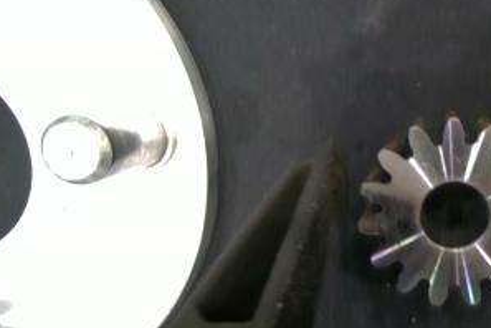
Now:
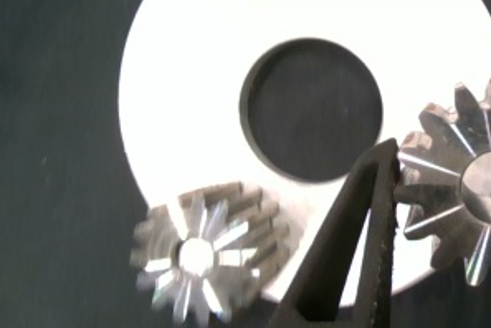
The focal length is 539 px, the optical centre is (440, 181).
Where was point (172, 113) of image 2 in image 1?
out of view
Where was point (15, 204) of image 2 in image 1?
out of view
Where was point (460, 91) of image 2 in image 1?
moved
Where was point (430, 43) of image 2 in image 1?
[64, 34]
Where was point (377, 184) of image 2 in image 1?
on the gripper
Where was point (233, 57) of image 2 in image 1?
out of view
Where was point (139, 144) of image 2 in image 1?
out of view
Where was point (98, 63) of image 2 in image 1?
out of view
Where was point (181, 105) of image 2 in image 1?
out of view
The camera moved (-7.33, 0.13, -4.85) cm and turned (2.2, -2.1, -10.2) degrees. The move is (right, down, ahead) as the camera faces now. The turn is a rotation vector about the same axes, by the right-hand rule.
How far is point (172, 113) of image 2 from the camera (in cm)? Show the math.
Same point in image 1: out of view, so can't triangulate
Depth by eye ≈ 18.5 cm
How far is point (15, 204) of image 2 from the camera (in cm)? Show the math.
Same point in image 1: out of view, so can't triangulate
Depth by eye ≈ 20.3 cm
